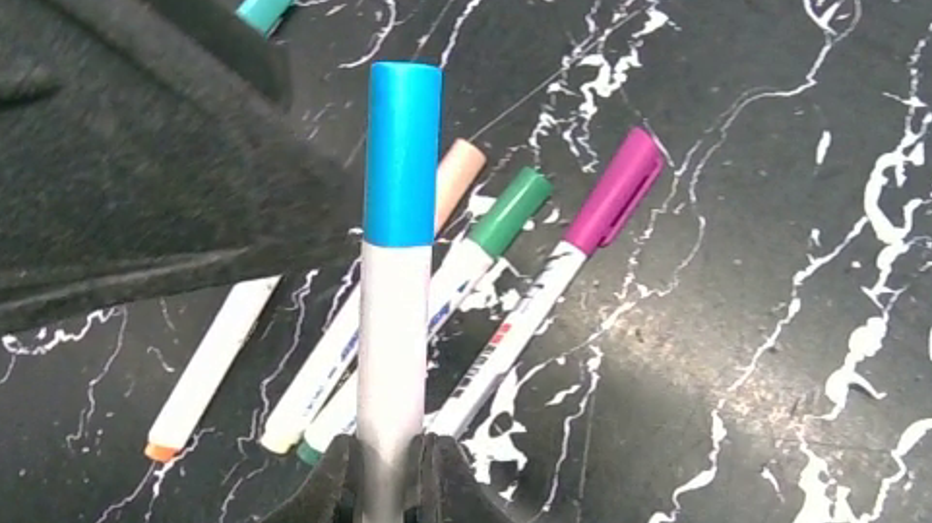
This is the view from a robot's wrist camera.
To grasp the blue cap near (405, 92), the gripper must open about 1.2 cm.
The real-world length of the blue cap near (405, 92) comes to approximately 3.0 cm.
In the depth comparison of the blue cap near (405, 92) and the purple-capped pen near (634, 169), the closer one is the blue cap.
In camera coordinates, the white pen near (475, 252) has a depth of 24.7 cm.
The distance separating the blue cap near (405, 92) and the white pen near (475, 252) is roughly 12.5 cm.
